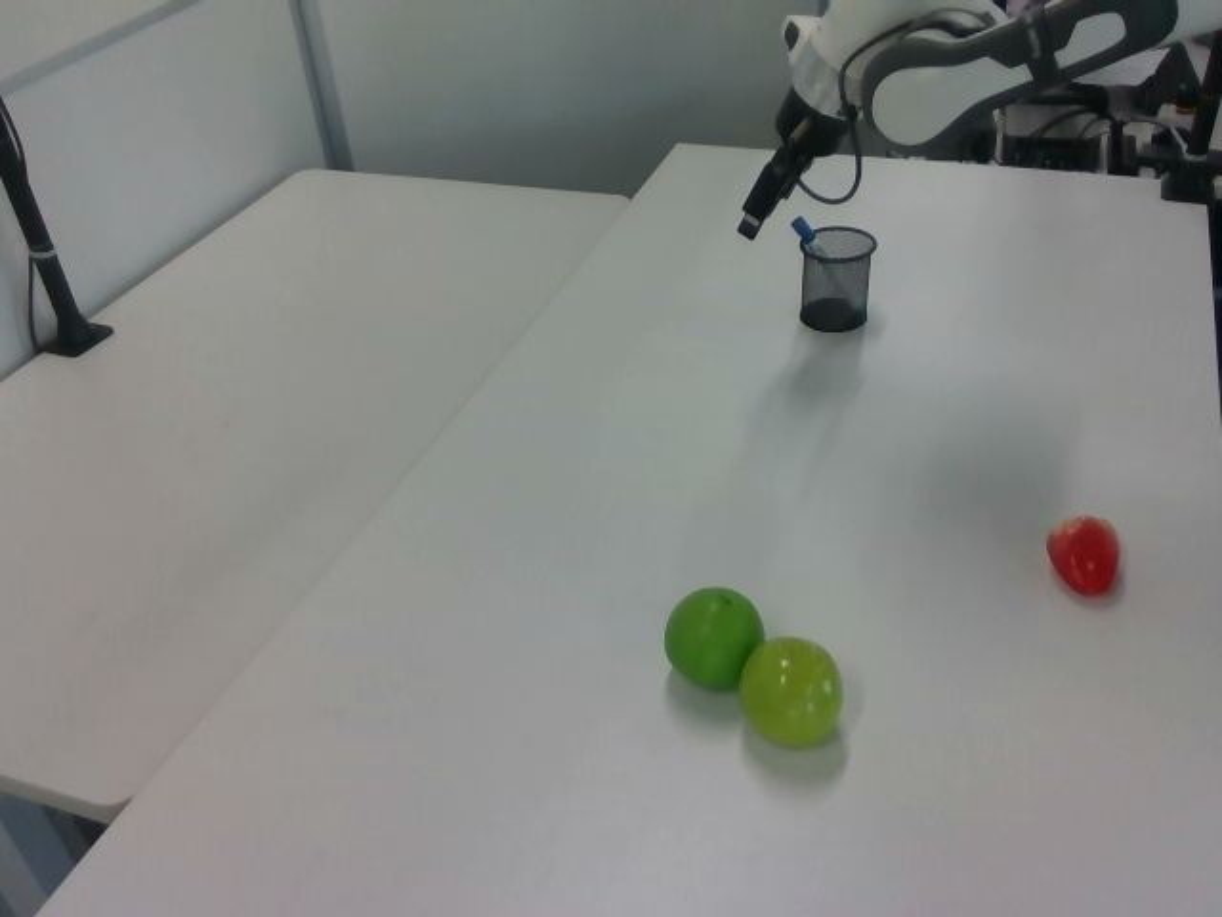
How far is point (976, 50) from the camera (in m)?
0.95
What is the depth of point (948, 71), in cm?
96.7
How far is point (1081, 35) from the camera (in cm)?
91.1
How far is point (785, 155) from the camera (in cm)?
119.2
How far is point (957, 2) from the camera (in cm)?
103.1
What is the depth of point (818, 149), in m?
1.18
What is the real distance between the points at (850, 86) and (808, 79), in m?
0.04
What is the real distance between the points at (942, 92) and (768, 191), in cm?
24.8
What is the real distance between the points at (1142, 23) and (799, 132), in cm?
35.4
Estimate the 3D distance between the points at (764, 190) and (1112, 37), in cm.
37.3
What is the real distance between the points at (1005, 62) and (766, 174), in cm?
28.9
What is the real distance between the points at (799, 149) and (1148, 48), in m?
0.35
